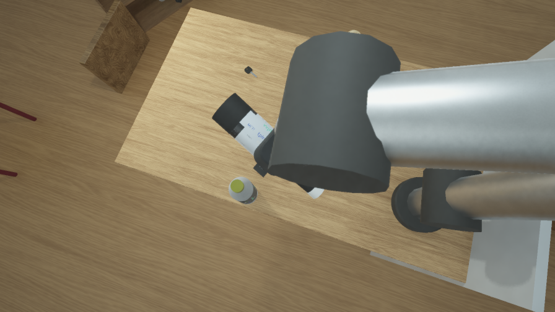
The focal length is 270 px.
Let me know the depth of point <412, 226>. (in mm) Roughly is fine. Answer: 686 mm
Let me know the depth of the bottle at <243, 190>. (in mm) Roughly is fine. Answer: 632 mm
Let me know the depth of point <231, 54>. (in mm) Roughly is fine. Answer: 883 mm
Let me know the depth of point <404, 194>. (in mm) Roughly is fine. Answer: 707 mm
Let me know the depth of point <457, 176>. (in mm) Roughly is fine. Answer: 542 mm
